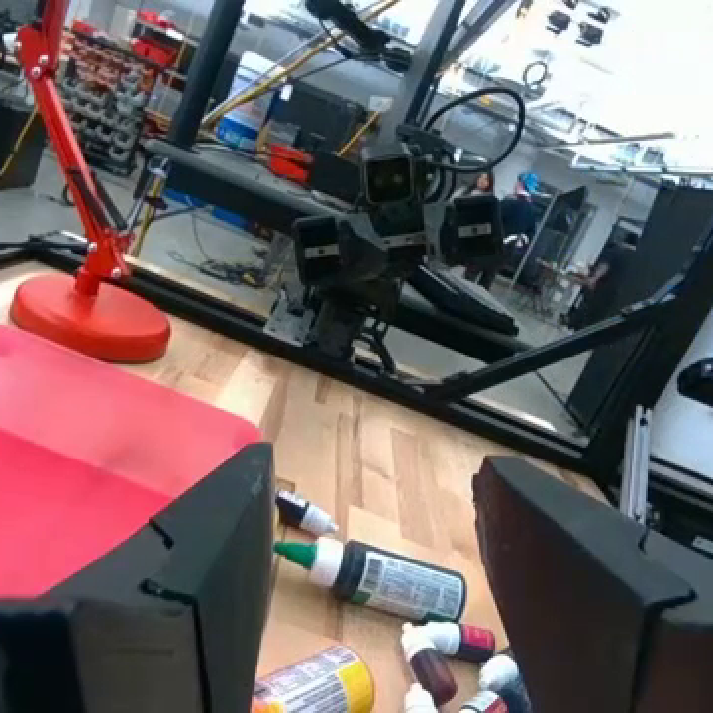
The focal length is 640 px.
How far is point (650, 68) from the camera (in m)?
2.799
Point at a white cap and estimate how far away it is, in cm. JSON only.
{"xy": [325, 573], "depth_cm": 31.4}
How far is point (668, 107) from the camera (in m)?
2.834
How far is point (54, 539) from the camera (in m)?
0.282
